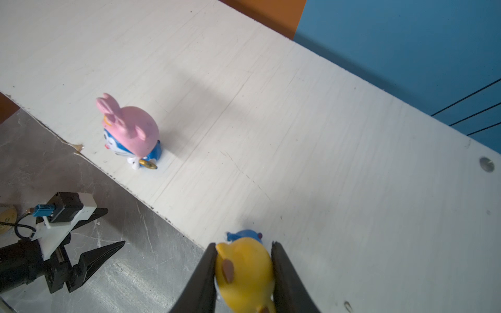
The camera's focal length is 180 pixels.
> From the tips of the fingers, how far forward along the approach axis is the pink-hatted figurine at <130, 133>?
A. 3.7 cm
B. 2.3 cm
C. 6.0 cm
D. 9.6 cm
B
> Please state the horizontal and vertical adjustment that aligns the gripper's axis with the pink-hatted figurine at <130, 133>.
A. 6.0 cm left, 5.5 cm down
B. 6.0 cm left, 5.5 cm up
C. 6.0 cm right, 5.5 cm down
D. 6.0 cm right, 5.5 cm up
B
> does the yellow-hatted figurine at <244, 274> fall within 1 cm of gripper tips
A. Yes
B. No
B
